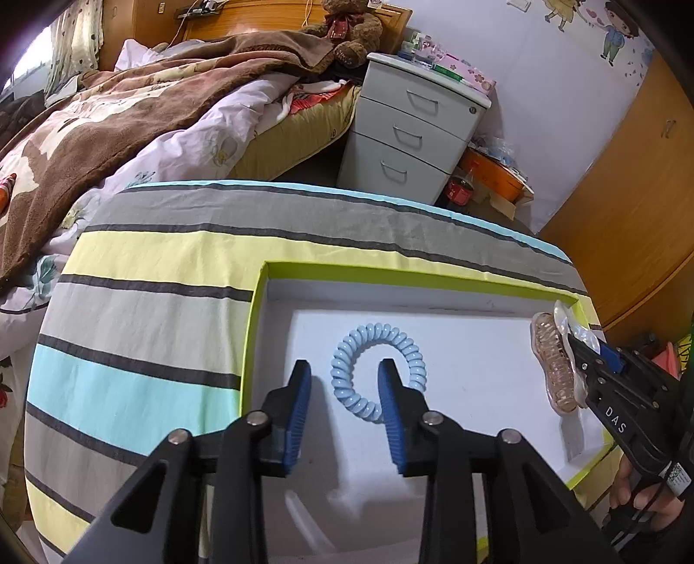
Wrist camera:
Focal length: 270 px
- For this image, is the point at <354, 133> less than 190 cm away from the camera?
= yep
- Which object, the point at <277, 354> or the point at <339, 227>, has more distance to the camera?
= point at <339, 227>
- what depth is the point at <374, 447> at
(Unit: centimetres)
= 11.9
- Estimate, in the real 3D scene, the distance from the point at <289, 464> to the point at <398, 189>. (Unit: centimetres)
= 98.8
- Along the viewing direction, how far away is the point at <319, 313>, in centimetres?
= 15.2
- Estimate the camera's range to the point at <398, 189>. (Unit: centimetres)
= 91.4
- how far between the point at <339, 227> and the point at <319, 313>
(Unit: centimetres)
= 7.5
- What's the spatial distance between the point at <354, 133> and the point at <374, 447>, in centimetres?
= 94.4
